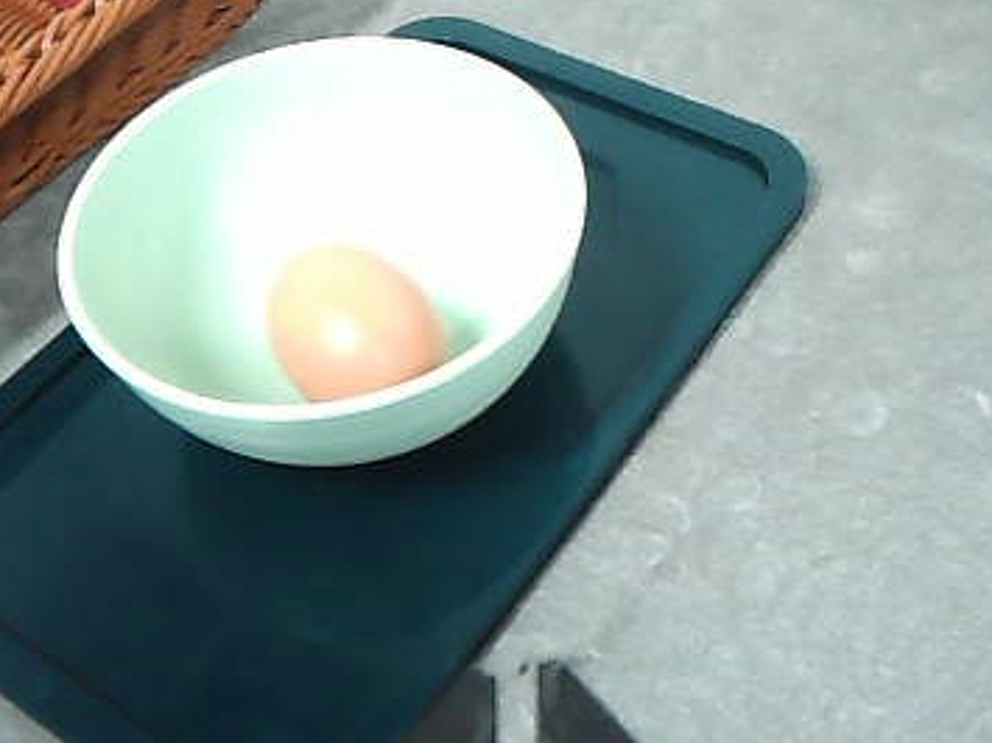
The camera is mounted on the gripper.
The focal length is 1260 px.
Determine whether the bowl at (x=398, y=149) is narrower than 6.8 inches.
A) No B) Yes
B) Yes
